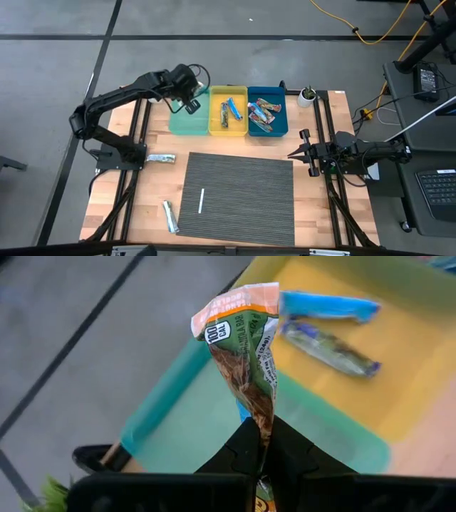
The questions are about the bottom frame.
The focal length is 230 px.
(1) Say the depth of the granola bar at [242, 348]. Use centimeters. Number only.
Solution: 8.4
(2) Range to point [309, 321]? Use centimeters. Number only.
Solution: 33.6
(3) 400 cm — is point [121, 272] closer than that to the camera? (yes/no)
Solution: yes
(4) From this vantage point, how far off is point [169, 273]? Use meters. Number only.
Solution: 1.480
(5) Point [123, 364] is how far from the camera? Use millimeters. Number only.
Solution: 1386
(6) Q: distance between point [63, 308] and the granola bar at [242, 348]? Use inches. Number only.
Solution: 78.0
